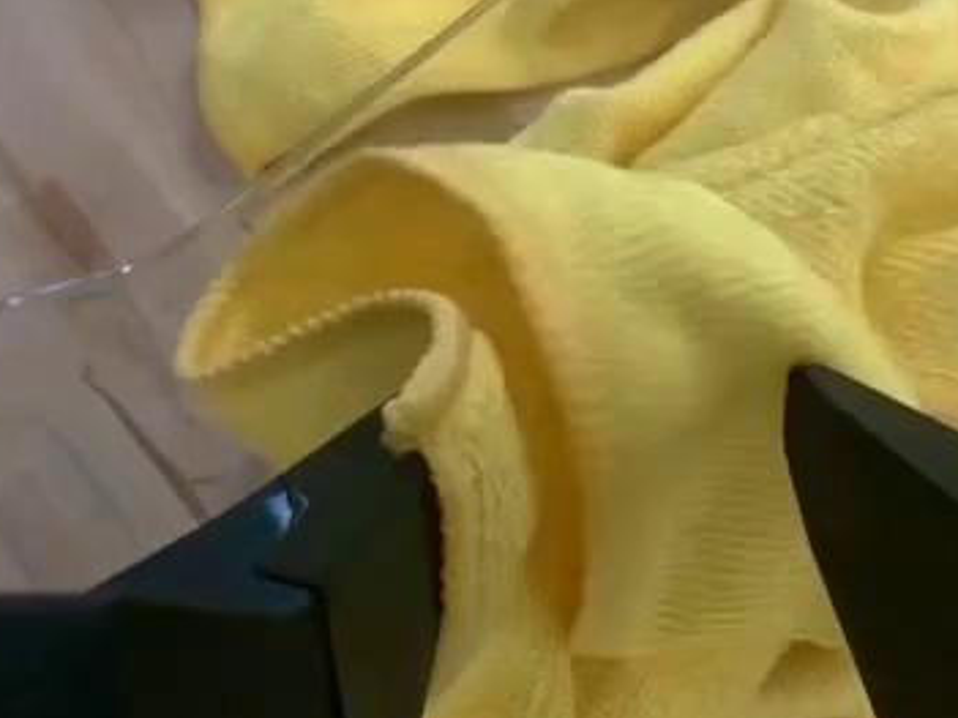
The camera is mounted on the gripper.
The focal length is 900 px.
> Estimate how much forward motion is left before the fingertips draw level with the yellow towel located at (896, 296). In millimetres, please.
31 mm
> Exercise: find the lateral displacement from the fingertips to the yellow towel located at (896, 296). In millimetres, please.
Right: 40 mm
